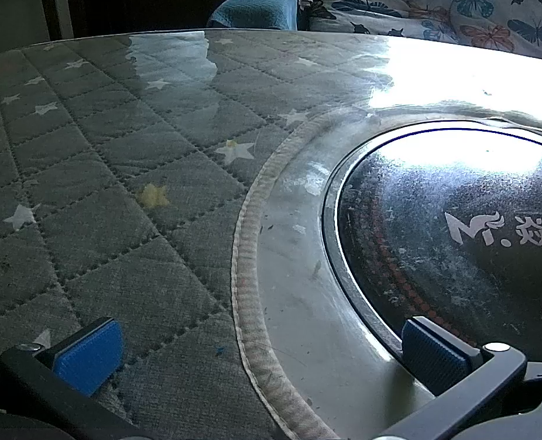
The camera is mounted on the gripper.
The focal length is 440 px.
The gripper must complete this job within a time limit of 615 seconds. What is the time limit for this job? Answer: 615 seconds
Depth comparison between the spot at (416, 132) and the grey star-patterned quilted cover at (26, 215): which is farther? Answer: spot at (416, 132)
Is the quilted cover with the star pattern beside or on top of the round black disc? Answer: Beside
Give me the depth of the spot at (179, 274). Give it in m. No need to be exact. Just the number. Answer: 0.19
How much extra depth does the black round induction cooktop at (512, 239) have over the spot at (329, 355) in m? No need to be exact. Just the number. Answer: 0.05
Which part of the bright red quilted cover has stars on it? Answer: The quilted cover is grey, not red.
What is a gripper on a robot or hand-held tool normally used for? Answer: Grasping and holding objects
